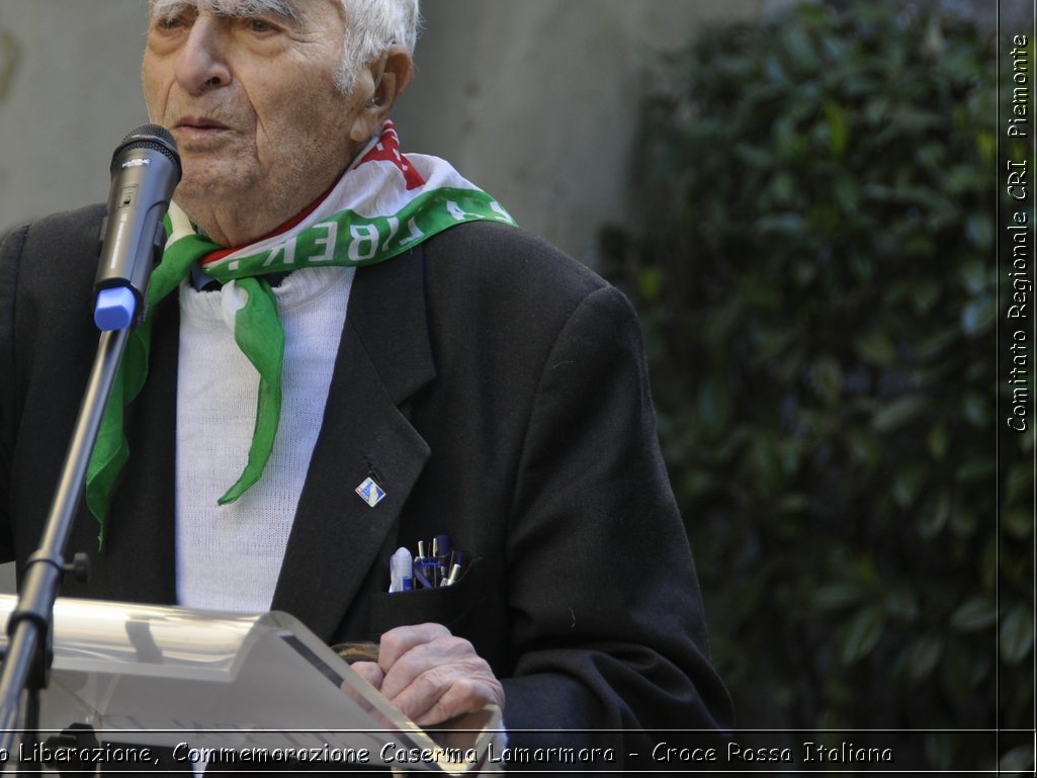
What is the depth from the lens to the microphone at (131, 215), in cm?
322.3
